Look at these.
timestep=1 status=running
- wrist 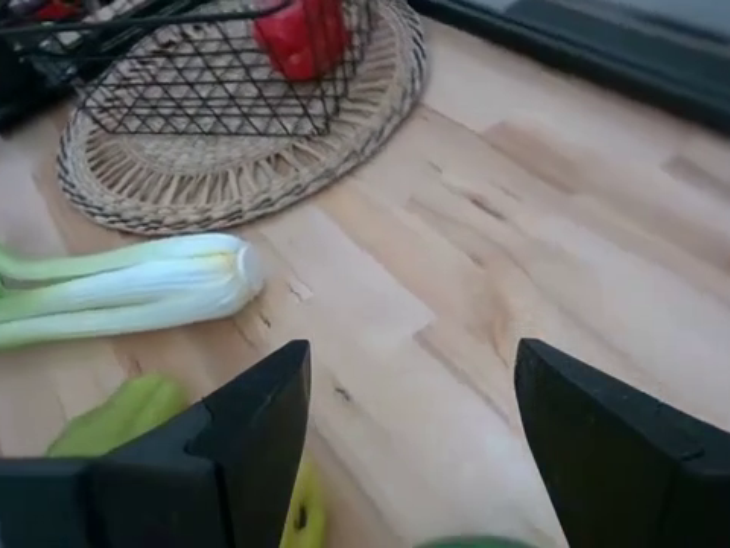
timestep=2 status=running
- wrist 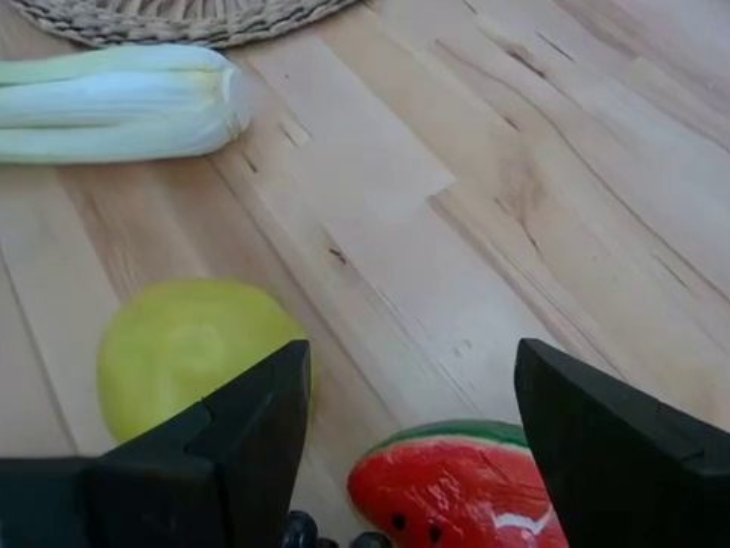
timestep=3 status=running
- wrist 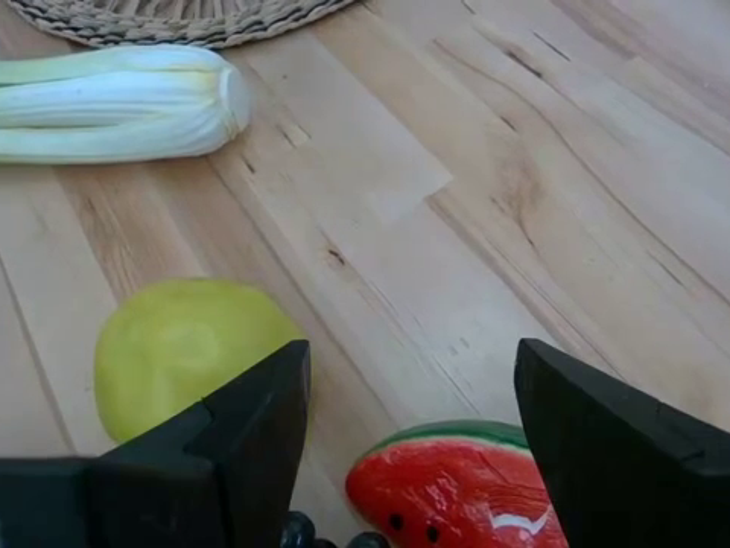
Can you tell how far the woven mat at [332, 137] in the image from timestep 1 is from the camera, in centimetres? 41.8 centimeters
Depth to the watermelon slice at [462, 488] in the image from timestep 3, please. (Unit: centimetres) 16.9 centimeters
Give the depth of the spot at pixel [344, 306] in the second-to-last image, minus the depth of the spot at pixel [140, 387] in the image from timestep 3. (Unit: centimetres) 7.5 centimeters
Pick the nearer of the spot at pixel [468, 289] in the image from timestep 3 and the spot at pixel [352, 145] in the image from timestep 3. the spot at pixel [468, 289] in the image from timestep 3
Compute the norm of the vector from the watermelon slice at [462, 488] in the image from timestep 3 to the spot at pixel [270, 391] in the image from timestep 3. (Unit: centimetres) 11.6 centimeters
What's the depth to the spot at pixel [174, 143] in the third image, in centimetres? 25.6 centimeters
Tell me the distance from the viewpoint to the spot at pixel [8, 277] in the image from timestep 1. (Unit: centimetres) 37.3 centimeters
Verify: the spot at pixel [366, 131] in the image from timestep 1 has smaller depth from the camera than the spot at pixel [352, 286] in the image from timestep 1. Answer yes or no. no
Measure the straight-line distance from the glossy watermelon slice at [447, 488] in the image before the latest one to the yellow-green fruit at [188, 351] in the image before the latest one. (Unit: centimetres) 10.0 centimeters
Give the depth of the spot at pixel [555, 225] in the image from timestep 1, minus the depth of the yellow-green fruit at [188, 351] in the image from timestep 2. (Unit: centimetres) 16.2 centimeters
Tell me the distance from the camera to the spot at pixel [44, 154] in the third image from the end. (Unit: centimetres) 51.6 centimeters
